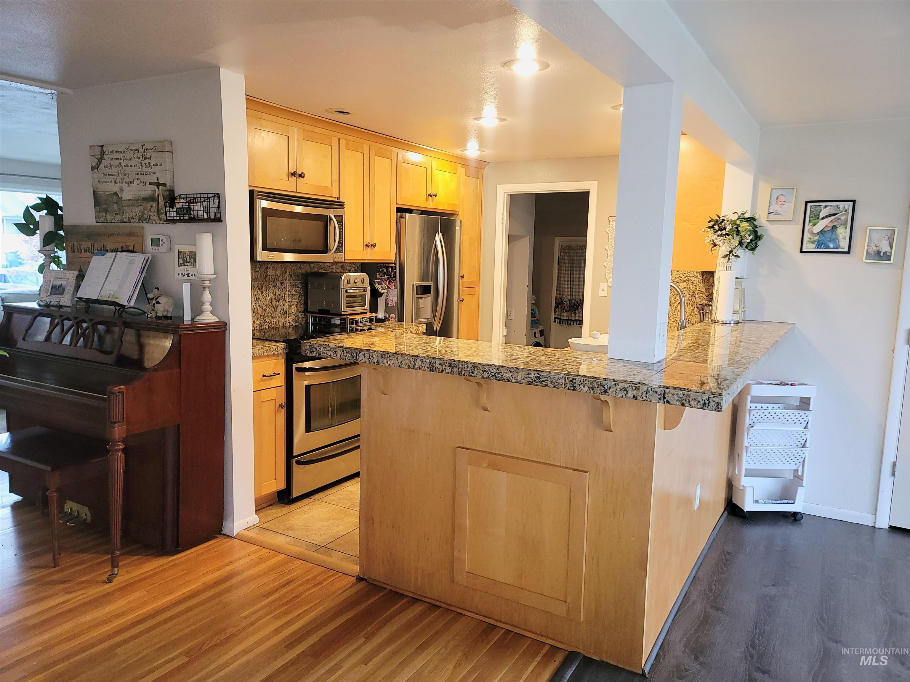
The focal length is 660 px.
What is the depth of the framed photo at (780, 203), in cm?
370.0
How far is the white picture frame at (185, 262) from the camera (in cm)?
323.1
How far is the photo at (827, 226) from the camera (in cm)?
366.0
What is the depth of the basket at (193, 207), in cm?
318.4
